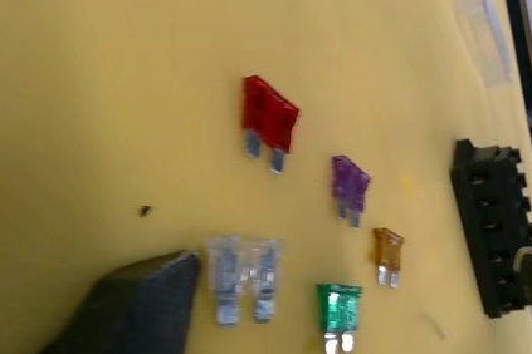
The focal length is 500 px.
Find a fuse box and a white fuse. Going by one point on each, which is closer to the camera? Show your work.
Fuse box: pixel (491, 227), depth: about 27.3 cm
White fuse: pixel (242, 280), depth: about 11.0 cm
Comparison: 11.0 < 27.3
Answer: white fuse
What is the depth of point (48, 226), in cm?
7.5
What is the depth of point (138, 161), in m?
0.092
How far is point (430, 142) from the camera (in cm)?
25.2
